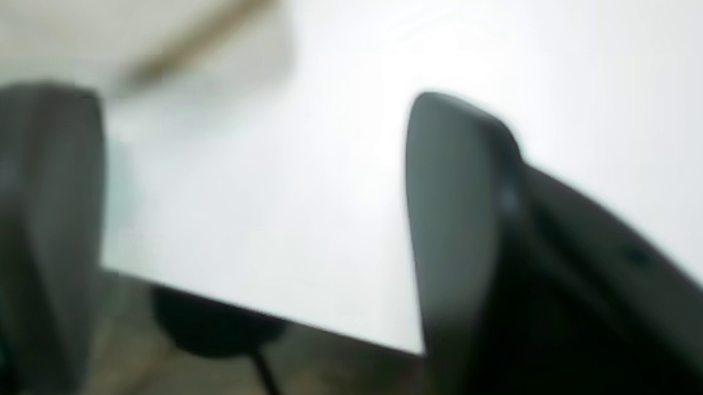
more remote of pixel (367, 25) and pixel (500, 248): pixel (367, 25)
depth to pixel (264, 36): 0.12 m
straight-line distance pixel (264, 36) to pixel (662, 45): 0.09 m
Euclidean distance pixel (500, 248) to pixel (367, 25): 0.06 m
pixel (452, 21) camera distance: 0.14 m
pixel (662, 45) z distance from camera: 0.16 m
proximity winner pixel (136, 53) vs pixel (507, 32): pixel (136, 53)
